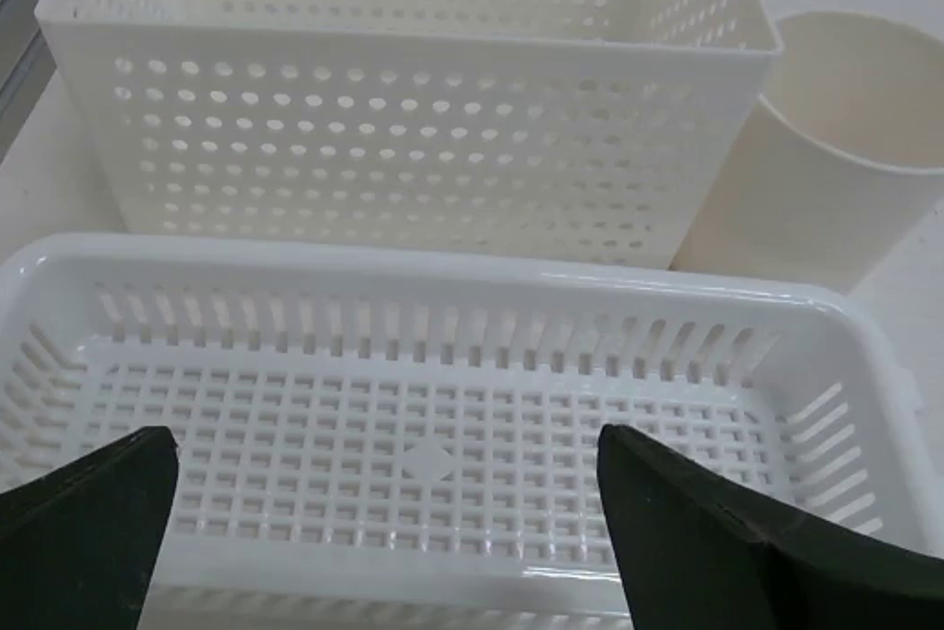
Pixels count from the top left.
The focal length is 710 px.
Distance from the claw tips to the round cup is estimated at 218 mm.
